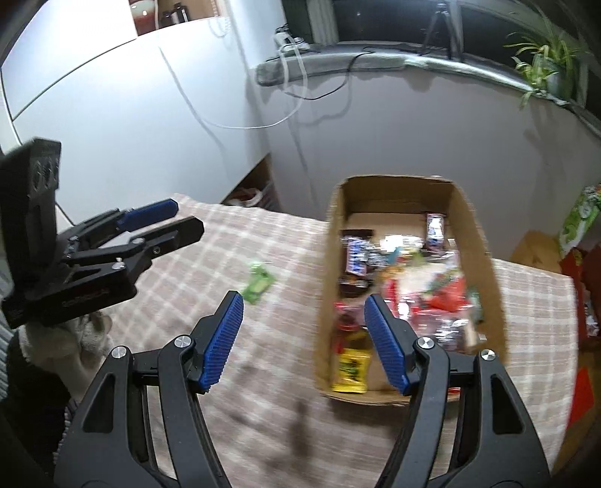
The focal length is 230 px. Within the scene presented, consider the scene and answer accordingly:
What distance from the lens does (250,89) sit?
58.9 centimetres

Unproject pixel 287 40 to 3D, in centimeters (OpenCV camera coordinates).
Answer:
(-4.9, -65.9, 56.7)

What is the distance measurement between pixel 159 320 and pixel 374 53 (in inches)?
26.50

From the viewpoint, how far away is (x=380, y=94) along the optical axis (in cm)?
46.4

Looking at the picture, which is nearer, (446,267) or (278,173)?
(446,267)

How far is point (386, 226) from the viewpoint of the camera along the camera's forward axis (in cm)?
29.4

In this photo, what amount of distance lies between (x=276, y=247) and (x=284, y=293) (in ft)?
0.235

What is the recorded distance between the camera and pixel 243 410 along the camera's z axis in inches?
6.98

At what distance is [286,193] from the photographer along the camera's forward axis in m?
0.893

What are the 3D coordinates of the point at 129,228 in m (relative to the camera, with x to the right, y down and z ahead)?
(-0.135, -0.007, 0.144)

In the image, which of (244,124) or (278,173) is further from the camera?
(278,173)

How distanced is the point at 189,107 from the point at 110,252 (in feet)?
1.646

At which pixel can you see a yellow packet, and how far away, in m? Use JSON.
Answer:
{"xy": [351, 369], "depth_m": 0.180}

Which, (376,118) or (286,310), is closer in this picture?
(286,310)

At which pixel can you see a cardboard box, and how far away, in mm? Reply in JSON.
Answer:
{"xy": [326, 270], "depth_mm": 210}

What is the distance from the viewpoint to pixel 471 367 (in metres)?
0.059

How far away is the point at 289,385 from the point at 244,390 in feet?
0.156

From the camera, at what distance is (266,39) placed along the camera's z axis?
54.8cm

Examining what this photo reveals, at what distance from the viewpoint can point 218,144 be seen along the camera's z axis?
55.5 cm

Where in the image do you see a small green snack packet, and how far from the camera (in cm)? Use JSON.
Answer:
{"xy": [257, 283], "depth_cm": 27.5}
